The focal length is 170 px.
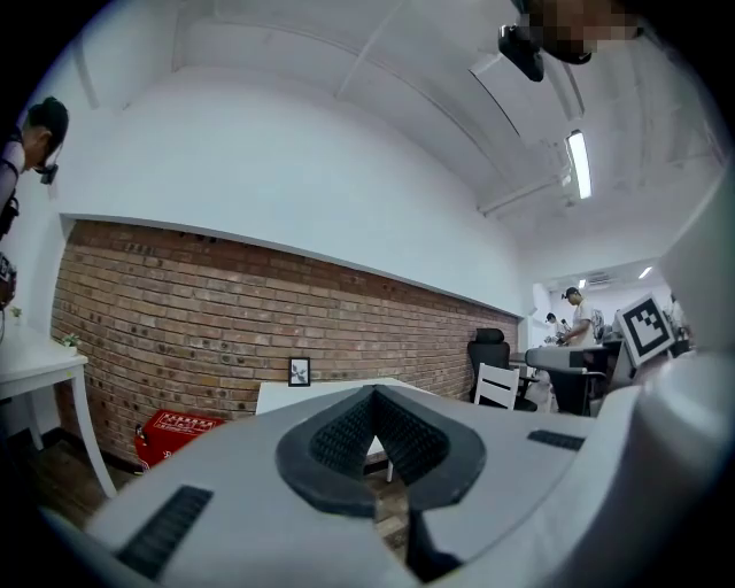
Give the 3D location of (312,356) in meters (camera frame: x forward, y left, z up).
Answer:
(0.888, 0.305, -0.333)

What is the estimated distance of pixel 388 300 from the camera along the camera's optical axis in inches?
47.07

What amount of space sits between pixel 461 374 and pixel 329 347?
4.454 feet

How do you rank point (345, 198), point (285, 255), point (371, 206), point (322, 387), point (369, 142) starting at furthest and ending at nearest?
point (369, 142), point (371, 206), point (345, 198), point (285, 255), point (322, 387)

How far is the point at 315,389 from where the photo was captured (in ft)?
2.53

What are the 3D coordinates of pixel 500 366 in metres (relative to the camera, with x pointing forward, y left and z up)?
(1.445, -1.337, -0.730)

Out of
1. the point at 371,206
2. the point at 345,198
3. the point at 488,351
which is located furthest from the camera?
the point at 488,351

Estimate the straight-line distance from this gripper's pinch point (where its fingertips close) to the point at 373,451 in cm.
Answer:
46.7

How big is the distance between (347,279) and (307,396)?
0.68 m

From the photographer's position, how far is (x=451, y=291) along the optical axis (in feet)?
4.50

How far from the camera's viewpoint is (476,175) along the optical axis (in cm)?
184.8

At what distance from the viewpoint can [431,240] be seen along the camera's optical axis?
4.362ft

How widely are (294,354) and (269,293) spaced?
1.132 feet

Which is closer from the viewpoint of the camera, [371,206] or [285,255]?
[285,255]

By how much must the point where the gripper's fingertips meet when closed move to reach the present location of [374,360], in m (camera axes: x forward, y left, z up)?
(0.962, -0.030, -0.362)

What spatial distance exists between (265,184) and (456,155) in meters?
2.16

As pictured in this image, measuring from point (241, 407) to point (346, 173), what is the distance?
4.883 ft

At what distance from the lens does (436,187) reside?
1550mm

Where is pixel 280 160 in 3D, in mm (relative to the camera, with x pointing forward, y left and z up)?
(792, 514, 790)

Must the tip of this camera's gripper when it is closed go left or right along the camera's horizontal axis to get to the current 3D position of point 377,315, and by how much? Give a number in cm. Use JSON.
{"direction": "right", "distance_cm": 4.6}

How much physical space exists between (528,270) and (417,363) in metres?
3.23

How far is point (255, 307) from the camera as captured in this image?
78.3 cm

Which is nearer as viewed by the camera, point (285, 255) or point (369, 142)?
point (285, 255)

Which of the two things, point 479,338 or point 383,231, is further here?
point 479,338

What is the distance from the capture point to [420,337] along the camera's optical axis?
4.266ft

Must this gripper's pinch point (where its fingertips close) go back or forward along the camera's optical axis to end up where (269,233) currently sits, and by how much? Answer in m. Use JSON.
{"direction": "forward", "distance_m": 0.624}

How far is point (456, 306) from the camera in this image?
159.6 centimetres
